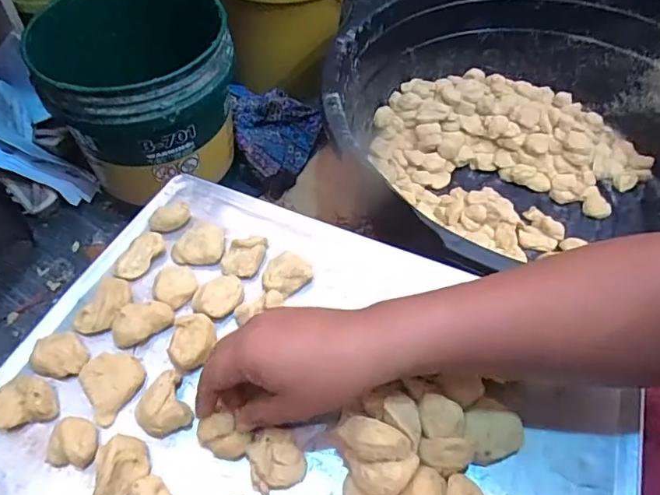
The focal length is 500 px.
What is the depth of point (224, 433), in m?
0.35
